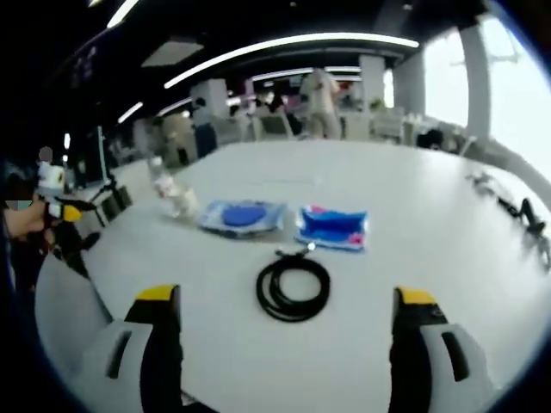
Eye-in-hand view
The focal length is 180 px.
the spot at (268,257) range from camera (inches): 12
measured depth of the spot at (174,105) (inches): 160
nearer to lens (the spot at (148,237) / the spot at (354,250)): spot at (354,250)
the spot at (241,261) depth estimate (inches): 12
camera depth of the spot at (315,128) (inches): 101
